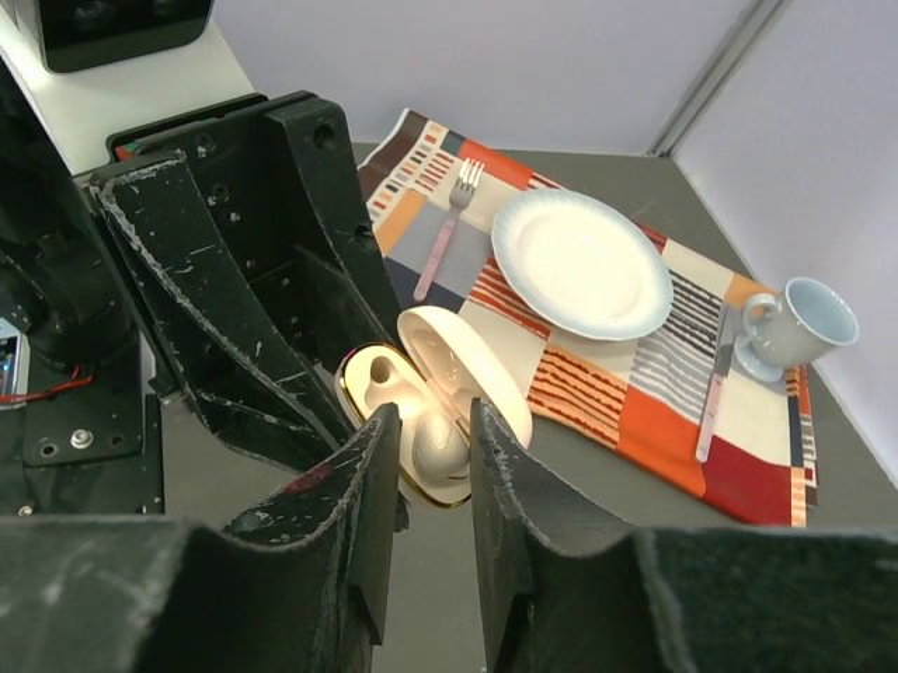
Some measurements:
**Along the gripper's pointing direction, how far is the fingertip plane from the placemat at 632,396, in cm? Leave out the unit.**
22.6

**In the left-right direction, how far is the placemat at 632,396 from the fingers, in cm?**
right 18.6

